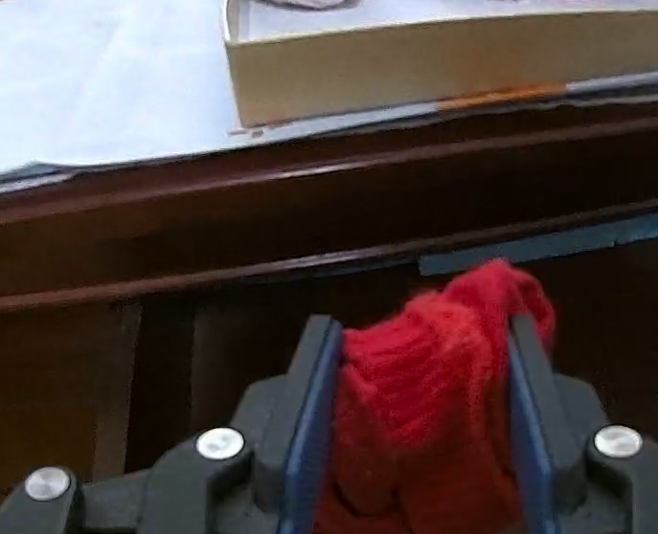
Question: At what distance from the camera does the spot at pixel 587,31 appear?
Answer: About 6.7 in

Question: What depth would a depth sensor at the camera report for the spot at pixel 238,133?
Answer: About 7.2 in

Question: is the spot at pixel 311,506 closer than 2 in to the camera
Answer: No

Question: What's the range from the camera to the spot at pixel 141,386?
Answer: About 8.5 in

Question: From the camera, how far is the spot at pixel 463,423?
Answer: About 3.9 in

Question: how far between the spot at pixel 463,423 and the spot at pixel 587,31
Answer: About 5.6 in

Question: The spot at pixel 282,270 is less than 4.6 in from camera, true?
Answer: No

